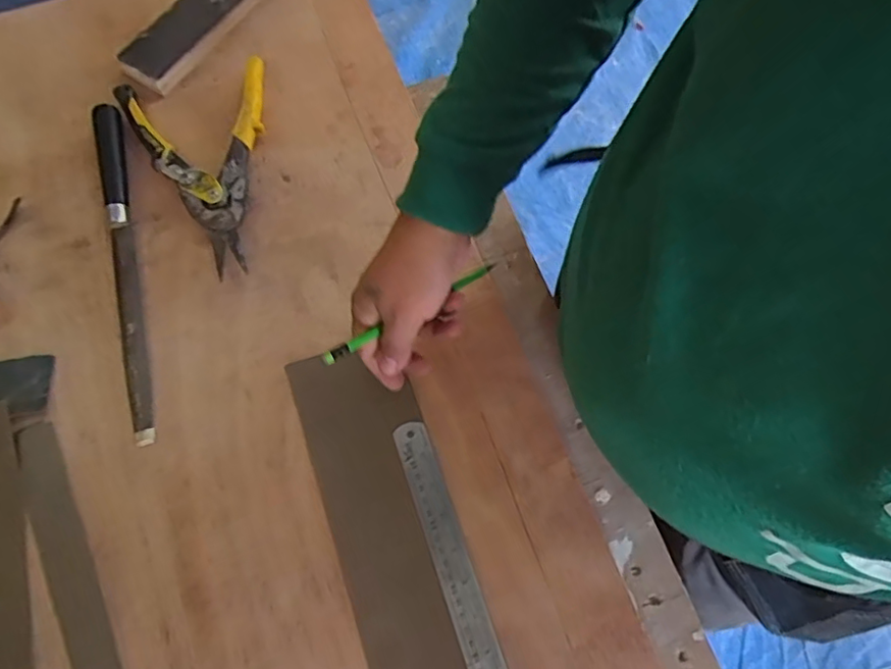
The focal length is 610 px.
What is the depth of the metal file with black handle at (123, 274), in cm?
54.9
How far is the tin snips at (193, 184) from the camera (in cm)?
57.7
